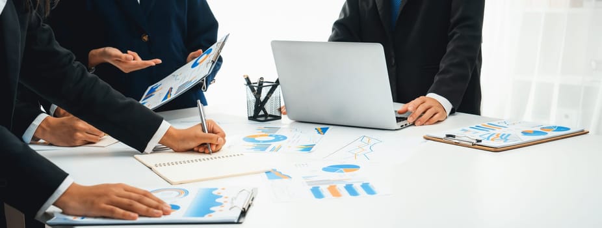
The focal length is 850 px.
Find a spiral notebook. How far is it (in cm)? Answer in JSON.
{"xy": [203, 165], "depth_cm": 161.4}
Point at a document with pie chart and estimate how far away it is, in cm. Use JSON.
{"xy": [184, 208], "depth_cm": 137.5}
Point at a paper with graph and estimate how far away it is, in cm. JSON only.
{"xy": [506, 133], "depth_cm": 184.6}
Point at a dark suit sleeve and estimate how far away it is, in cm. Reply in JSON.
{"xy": [82, 90], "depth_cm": 171.6}
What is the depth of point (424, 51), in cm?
233.4
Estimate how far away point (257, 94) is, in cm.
205.1
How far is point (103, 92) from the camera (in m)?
1.74
